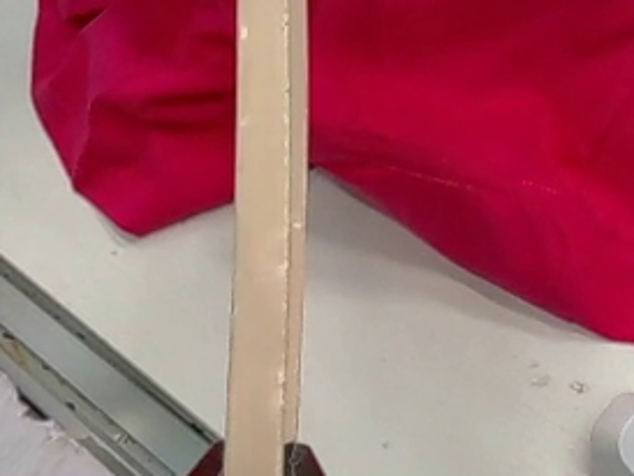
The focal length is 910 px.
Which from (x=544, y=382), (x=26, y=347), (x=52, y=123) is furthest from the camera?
(x=52, y=123)

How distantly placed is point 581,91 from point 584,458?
15.1 centimetres

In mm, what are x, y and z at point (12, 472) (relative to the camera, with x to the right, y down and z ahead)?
(-143, 110, 411)

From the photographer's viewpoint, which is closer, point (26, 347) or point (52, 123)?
point (26, 347)

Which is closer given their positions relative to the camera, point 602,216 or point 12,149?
point 602,216

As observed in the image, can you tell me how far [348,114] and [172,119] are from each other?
98 millimetres

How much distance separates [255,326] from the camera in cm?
10.6

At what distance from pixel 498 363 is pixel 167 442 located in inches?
5.94

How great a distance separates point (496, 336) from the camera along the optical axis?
15.10 inches

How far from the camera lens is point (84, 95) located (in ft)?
1.580

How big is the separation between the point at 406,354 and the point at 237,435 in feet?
0.959

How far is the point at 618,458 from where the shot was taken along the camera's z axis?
326mm

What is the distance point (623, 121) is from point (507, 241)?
0.069 meters

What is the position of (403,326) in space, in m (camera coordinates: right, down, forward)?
(0.038, 0.039, 0.396)

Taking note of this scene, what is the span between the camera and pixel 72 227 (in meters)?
0.468

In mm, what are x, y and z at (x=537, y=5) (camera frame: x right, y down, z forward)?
(88, -91, 376)

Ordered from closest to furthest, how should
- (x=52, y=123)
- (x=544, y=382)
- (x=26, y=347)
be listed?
(x=544, y=382)
(x=26, y=347)
(x=52, y=123)

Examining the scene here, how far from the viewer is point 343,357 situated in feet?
1.301

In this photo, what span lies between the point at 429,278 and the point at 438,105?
0.074 m

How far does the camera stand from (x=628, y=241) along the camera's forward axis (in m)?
0.374

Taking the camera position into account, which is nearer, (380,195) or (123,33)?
(380,195)

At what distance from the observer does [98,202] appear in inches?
18.15

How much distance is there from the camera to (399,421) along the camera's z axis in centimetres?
37.6
